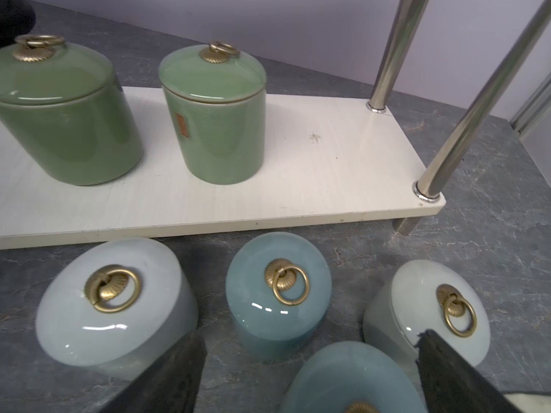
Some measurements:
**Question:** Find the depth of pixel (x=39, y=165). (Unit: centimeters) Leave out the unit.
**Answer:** 22.3

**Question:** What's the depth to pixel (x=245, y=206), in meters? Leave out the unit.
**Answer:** 0.234

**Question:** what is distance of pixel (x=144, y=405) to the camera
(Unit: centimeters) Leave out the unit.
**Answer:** 7.1

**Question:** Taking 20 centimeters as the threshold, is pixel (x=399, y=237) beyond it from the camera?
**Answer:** yes

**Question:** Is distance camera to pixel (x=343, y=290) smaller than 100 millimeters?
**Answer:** no

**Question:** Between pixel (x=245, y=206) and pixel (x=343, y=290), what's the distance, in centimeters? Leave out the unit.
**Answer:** 13.1

